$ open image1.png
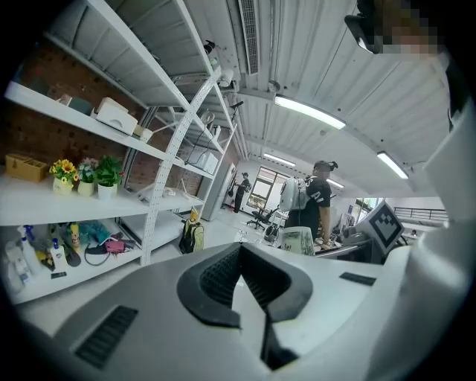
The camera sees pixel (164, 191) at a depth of 42 inches.
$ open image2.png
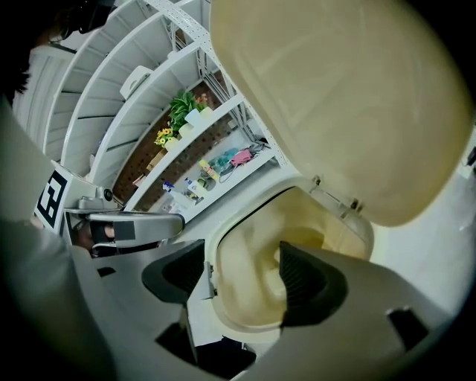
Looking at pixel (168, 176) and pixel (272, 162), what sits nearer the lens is pixel (272, 162).
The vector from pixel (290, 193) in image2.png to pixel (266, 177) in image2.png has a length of 27 inches.
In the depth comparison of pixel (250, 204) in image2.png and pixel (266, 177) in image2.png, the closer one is pixel (250, 204) in image2.png.
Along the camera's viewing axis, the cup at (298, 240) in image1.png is 6 inches out.
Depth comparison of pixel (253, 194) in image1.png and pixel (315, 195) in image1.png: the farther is pixel (253, 194) in image1.png.
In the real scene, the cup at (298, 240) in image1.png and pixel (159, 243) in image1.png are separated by 51 inches, point to point.
